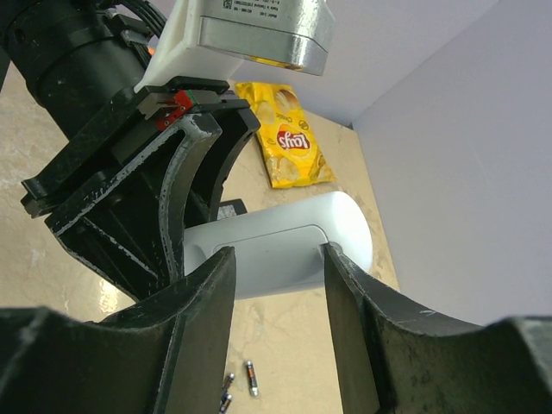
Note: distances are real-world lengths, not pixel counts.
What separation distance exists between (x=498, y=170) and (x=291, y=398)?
1.704 feet

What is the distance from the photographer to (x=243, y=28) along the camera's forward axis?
0.110 metres

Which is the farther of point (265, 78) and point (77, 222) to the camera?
point (265, 78)

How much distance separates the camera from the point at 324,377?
0.512 meters

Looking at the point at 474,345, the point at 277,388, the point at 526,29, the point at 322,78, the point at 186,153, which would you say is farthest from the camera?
the point at 322,78

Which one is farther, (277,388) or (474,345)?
(277,388)

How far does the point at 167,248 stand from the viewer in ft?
0.524

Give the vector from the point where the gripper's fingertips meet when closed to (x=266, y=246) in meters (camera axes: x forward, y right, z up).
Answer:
(0.011, -0.006, 0.002)

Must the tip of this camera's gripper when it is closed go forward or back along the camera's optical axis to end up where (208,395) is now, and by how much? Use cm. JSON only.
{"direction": "back", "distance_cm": 5.6}

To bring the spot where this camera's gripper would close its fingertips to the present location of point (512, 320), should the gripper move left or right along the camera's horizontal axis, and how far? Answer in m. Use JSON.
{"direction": "right", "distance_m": 0.024}

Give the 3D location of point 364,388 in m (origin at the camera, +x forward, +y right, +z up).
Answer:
(0.077, 0.019, -0.040)

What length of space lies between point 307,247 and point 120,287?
0.103 m

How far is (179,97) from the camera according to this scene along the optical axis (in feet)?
0.450

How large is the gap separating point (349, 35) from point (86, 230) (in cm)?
66.6

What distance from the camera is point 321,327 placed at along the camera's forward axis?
21.62 inches

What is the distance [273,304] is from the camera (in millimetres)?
516

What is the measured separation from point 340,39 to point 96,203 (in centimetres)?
65.9

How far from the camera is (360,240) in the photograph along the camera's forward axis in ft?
0.513

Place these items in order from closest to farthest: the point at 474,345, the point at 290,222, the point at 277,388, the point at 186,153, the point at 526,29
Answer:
1. the point at 474,345
2. the point at 186,153
3. the point at 290,222
4. the point at 277,388
5. the point at 526,29

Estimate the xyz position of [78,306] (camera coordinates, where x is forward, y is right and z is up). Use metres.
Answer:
(0.369, -0.224, -0.104)

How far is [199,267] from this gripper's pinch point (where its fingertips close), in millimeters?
44

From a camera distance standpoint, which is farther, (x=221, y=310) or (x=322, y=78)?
(x=322, y=78)

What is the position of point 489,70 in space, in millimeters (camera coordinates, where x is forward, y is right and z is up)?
(643, 396, 272)

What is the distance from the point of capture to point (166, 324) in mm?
64

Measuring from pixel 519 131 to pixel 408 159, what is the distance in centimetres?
21.7

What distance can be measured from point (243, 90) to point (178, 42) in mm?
564

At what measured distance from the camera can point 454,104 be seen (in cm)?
69.1
